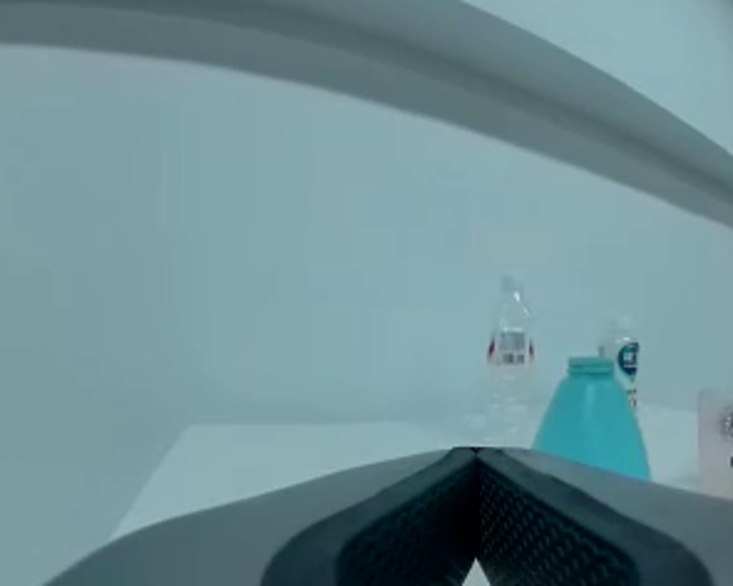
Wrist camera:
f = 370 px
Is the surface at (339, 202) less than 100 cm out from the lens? Yep
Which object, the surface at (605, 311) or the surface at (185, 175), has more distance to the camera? The surface at (605, 311)
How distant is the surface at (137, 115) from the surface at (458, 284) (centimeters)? 64.1 cm
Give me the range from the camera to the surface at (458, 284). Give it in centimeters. 69.3 cm
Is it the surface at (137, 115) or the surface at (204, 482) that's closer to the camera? The surface at (204, 482)
